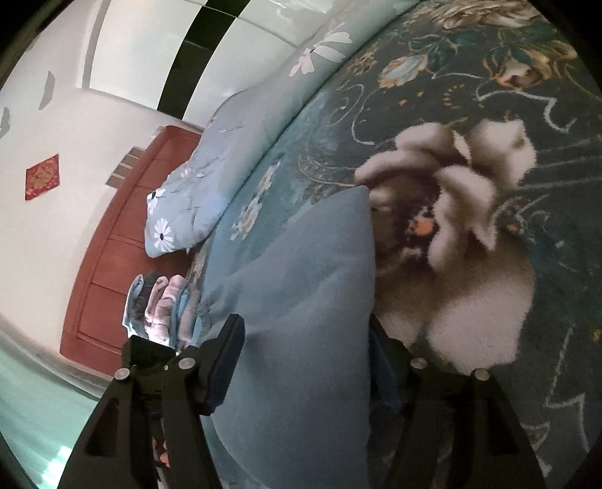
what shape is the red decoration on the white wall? roughly a square
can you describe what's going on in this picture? a black gripper is reaching in over a bed, with a plain blue-grey cloth bunched up in front of it. the bed has a dark blanket with big flowers on it, and there's light blue bedding with white daisies further back. some folded fabrics sit near a reddish-brown wooden panel by the wall.
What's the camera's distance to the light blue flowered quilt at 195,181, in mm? approximately 926 mm
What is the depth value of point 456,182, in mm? approximately 98 mm
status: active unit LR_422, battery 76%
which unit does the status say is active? the active unit is LR_422.
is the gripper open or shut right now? the gripper is open.
